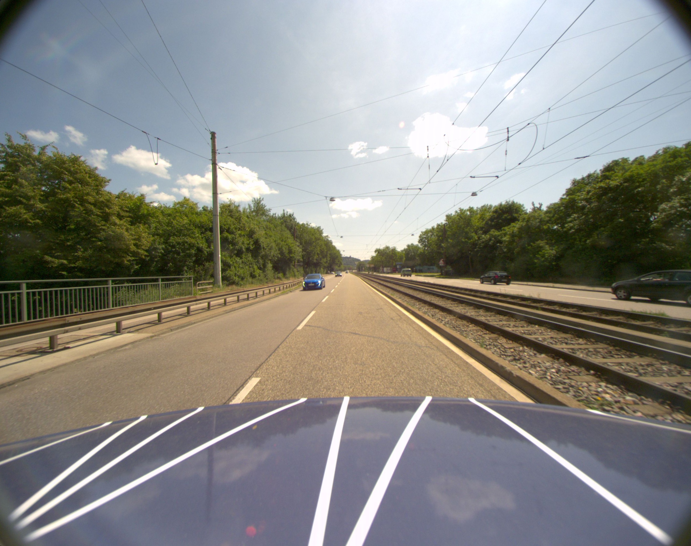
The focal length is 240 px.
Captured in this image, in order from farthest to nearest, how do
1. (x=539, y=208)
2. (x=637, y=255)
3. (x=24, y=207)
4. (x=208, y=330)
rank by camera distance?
(x=539, y=208)
(x=637, y=255)
(x=24, y=207)
(x=208, y=330)

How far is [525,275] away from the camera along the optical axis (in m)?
30.5

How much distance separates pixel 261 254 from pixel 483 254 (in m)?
37.9

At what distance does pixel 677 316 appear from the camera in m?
8.65

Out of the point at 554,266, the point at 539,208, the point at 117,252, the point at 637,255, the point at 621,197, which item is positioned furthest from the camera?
the point at 539,208

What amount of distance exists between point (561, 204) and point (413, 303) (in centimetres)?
2685

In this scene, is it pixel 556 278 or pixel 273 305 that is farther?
pixel 556 278

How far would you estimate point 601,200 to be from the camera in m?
22.6

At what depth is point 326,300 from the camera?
13.7 m

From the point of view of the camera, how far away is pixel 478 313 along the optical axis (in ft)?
29.0

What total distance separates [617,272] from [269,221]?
160 ft

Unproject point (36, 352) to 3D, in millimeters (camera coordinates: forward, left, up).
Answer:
(5159, 6602, -1638)

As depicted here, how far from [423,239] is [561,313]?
69.3 meters

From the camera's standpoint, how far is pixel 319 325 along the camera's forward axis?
7367 millimetres

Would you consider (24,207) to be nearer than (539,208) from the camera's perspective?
Yes

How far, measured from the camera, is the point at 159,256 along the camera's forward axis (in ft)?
49.1

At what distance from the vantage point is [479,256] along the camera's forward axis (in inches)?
1819

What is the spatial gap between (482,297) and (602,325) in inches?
274

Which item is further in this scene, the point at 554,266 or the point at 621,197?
the point at 554,266

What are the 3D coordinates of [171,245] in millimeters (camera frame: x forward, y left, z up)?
(16565, 11947, 2038)

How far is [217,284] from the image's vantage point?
18927 mm

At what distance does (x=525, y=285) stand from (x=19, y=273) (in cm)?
3502

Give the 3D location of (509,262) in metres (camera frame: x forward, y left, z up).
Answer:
(36.41, -24.43, 1.93)
